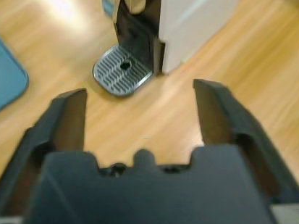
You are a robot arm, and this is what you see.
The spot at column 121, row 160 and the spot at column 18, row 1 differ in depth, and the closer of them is the spot at column 121, row 160.
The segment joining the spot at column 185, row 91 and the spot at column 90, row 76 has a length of 16.7 cm.
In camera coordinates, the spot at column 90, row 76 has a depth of 36.9 cm.
